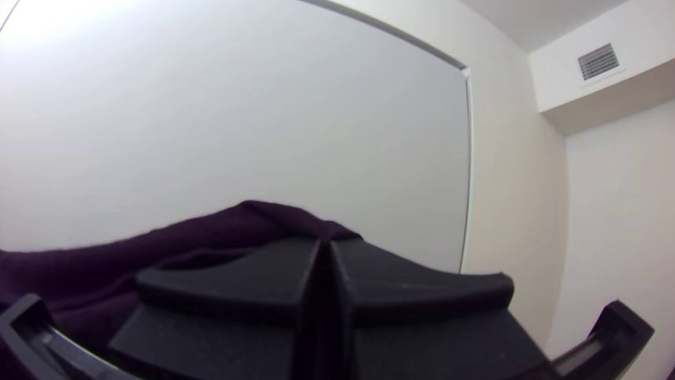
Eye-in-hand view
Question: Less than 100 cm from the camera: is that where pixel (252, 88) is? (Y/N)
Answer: Y

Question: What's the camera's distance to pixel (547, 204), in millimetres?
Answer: 1018 mm

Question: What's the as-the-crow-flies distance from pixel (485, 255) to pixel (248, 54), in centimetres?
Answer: 94 cm

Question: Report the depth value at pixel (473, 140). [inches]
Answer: 32 in

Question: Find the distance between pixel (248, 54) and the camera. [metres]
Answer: 0.57 m

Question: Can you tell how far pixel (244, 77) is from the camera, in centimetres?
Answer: 56 cm

